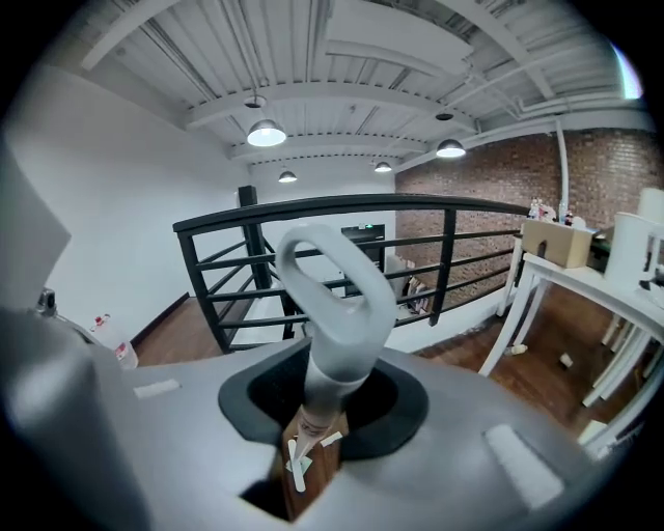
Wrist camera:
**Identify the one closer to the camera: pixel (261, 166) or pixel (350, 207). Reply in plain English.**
I'd say pixel (350, 207).

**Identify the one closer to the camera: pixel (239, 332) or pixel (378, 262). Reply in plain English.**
I'd say pixel (239, 332).

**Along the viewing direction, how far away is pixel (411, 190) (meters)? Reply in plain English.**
It's roughly 5.02 m from the lens.

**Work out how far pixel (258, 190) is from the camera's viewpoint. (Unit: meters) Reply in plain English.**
It's about 5.11 m away.

